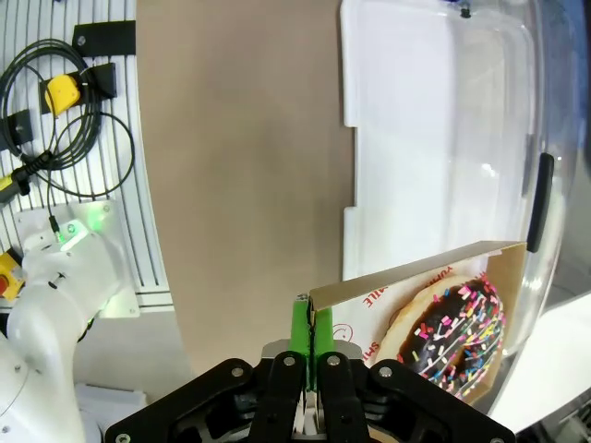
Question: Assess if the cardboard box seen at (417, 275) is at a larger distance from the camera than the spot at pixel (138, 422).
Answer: yes

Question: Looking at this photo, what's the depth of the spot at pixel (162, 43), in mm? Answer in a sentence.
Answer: The distance from the camera to the spot at pixel (162, 43) is 325 mm.

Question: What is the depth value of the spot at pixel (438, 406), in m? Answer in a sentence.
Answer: The depth of the spot at pixel (438, 406) is 0.08 m.

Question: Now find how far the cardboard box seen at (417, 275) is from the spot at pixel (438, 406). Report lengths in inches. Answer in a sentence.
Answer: The spot at pixel (438, 406) and the cardboard box seen at (417, 275) sit about 4 in from each other.

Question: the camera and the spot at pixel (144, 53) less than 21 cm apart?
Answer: no

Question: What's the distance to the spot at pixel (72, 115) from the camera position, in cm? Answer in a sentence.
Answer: The camera is separated from the spot at pixel (72, 115) by 45 cm.

